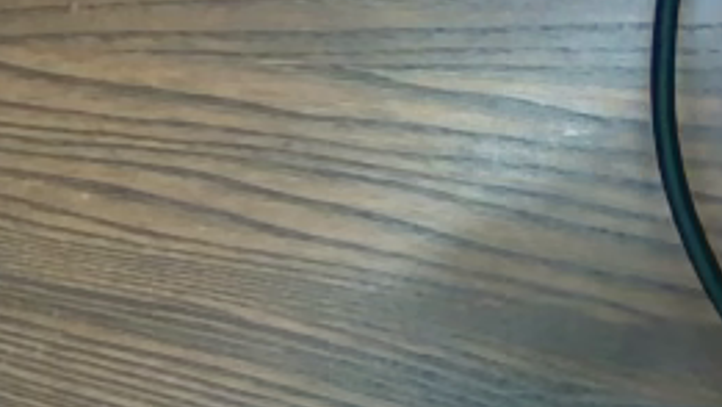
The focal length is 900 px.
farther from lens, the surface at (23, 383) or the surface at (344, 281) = the surface at (23, 383)
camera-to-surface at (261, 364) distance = 10.2 in
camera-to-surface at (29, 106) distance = 10.8 in
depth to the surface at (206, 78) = 10.1 in
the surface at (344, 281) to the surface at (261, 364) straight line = 1.4 in
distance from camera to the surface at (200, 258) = 10.3 in
